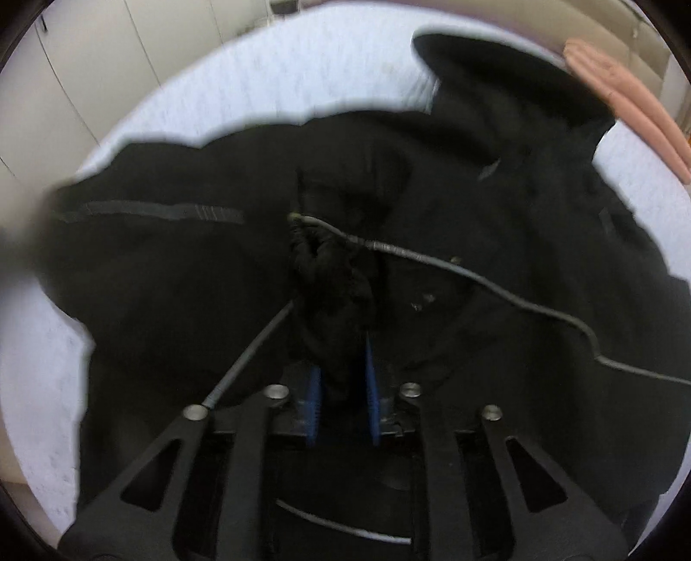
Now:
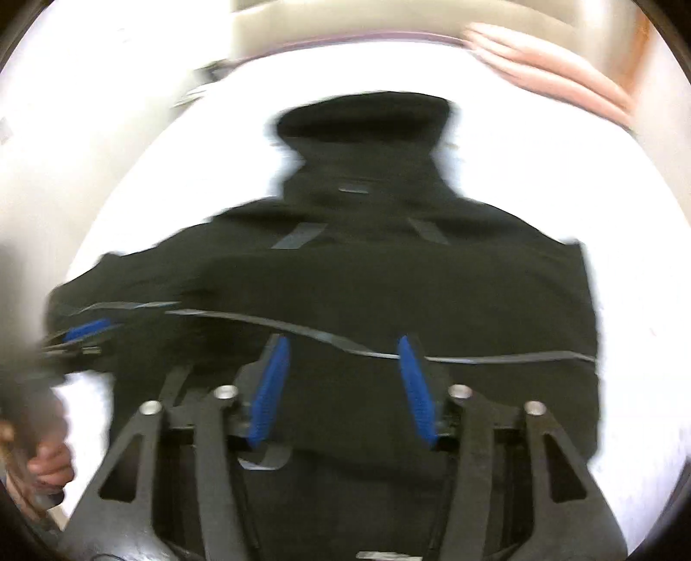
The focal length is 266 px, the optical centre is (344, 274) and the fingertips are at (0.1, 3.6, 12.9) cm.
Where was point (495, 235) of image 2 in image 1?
[643, 249]
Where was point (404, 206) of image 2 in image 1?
[585, 190]
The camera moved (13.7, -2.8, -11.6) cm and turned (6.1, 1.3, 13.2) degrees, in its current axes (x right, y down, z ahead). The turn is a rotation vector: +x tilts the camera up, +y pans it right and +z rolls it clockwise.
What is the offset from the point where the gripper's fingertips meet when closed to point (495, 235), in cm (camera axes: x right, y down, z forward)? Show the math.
In image 1: (643, 249)
Lens distortion: too large to triangulate
Depth by eye ≈ 23.8 cm
Right of the camera ≈ 15.4 cm
Down from the camera ≈ -4.0 cm
From the fingertips = (right, down, depth) - fingertips = (15.4, -4.0, 23.8) - (0.1, 3.6, 12.9) = (15.3, -7.6, 10.9) cm
Is that point where the fingertips would close? no
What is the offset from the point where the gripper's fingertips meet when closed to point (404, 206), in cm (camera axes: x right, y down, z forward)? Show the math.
In image 1: (585, 190)
Lens distortion: too large to triangulate
Depth by eye ≈ 28.3 cm
Right of the camera ≈ 6.7 cm
Down from the camera ≈ -7.7 cm
From the fingertips = (right, down, depth) - fingertips = (6.7, -7.7, 28.3) - (0.1, 3.6, 12.9) = (6.6, -11.3, 15.4) cm
Is that point where the fingertips would close? no
